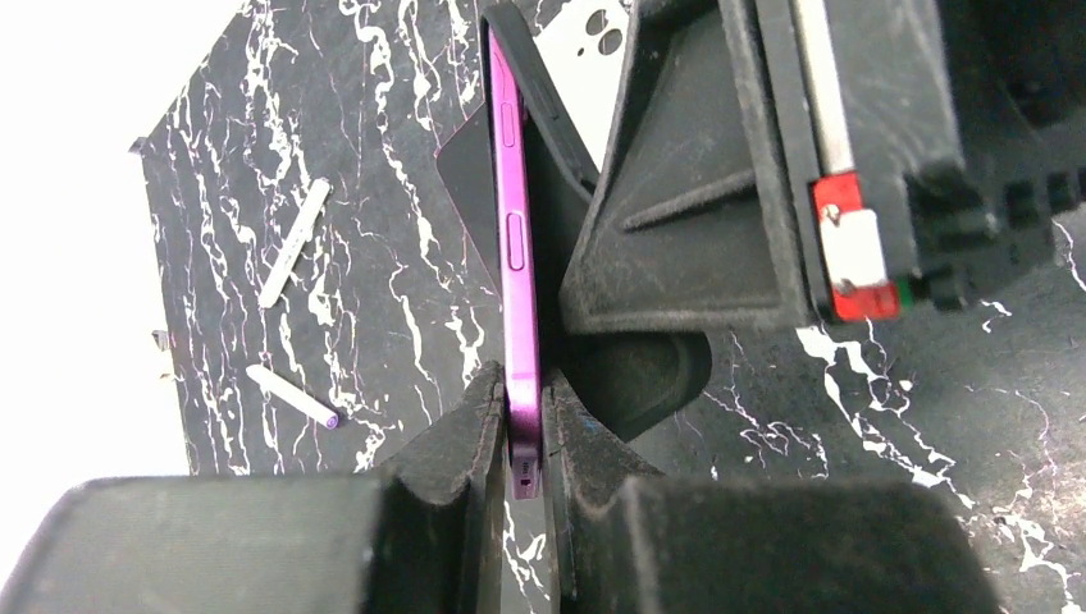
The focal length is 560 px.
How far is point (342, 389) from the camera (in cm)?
42.4
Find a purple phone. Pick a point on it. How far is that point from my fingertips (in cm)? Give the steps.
Where the fingertips would meet: pixel (524, 378), depth ~ 14.9 cm
Purple phone: pixel (514, 230), depth ~ 13.5 cm
Ahead = object depth - fingertip depth = 13.5 - 14.9 = -1.4 cm
Right of the fingertips ~ -0.2 cm
Down from the fingertips ~ -3.7 cm
Distance = sqrt(ahead**2 + right**2 + down**2) = sqrt((-1.4)**2 + (-0.2)**2 + (-3.7)**2) = 4.0 cm
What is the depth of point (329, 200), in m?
0.447
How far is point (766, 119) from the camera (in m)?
0.077
